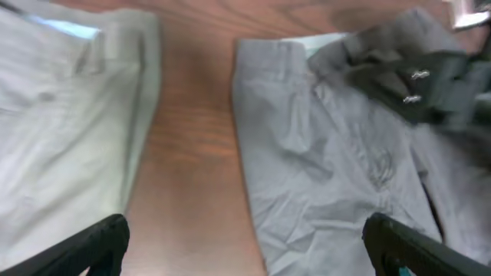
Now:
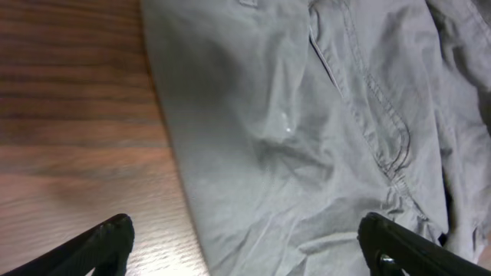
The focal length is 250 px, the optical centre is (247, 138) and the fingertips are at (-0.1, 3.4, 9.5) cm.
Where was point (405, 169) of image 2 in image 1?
[389, 181]
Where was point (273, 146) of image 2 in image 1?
[294, 154]
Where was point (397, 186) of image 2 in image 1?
[385, 193]
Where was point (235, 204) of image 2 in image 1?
[268, 180]
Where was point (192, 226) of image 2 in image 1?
[244, 188]
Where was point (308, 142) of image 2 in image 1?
[316, 155]
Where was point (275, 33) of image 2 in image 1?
[292, 94]
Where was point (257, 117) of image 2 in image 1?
[283, 136]
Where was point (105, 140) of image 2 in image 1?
[207, 140]
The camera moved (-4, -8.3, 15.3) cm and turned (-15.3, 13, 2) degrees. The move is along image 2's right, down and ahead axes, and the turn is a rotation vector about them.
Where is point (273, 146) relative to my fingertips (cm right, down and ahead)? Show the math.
Same point in image 1: (294, 154)
Lens distortion: small
Corrected for the turn = (294, 154) rotated by (15.3, -13, -2) degrees = (236, 86)
Shift in y = 86 - 146 = -60 px
Pixels from centre = 86 - 138 = -52 px
Depth = (focal length × move down - pixels from centre × move ahead) / shift = (250 × (-8.3) - (-52) × 15.3) / (-60) = (-2075 - (-795.6)) / (-60) = -1279.4 / (-60) = 21.3 cm
Right of the camera = (x - centre x) × depth / focal length = (273 - 247) × 21.3 / 250 = 2.2 cm
Down from the camera = (y - centre y) × depth / focal length = (146 - 138) × 21.3 / 250 = 0.7 cm
From the fingertips = (right, down, depth) - fingertips = (2.2, 0.7, 21.3) - (-0.1, 3.4, 9.5) = (2.3, -2.7, 11.8) cm
Would closing now pinch that exact spot? no
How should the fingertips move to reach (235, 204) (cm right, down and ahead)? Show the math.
Same point in image 1: (268, 180)
Lens distortion: small
Corrected for the turn = (268, 180) rotated by (15.3, -13, -2) degrees = (211, 113)
Shift in y = 113 - 204 = -91 px
Pixels from centre = 113 - 138 = -25 px
Depth = (focal length × move down - pixels from centre × move ahead) / shift = (250 × (-8.3) - (-25) × 15.3) / (-91) = (-2075 - (-382.5)) / (-91) = -1692.5 / (-91) = 18.6 cm
Right of the camera = (x - centre x) × depth / focal length = (235 - 247) × 18.6 / 250 = -0.9 cm
Down from the camera = (y - centre y) × depth / focal length = (204 - 138) × 18.6 / 250 = 4.9 cm
From the fingertips = (right, down, depth) - fingertips = (-0.9, 4.9, 18.6) - (-0.1, 3.4, 9.5) = (-0.8, 1.5, 9.1) cm
Would closing now pinch that exact spot? no
